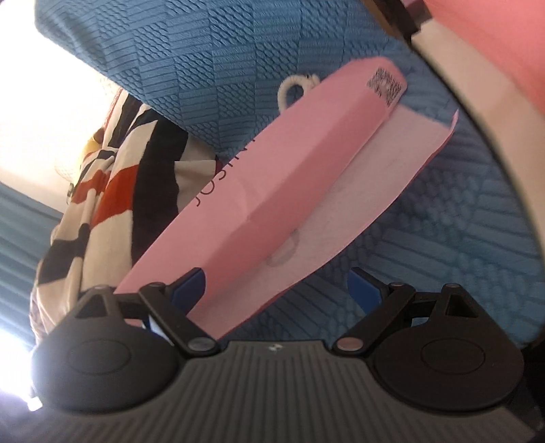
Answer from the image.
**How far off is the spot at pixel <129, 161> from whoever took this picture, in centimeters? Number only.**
35.1

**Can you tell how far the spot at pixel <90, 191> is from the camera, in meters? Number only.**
0.416

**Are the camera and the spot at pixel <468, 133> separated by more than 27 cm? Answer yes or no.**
No.

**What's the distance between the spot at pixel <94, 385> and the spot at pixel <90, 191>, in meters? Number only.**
0.520

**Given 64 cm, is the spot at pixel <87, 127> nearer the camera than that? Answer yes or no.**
No.

